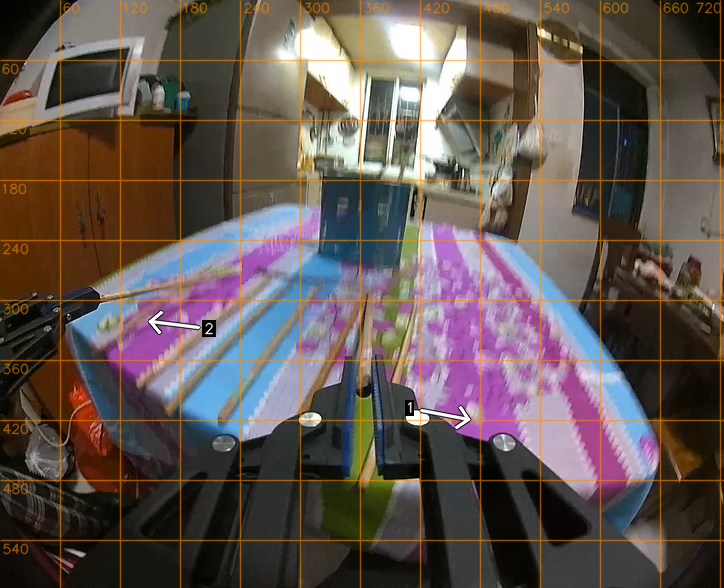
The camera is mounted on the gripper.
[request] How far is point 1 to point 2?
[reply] 335mm
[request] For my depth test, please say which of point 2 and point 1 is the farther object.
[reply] point 2
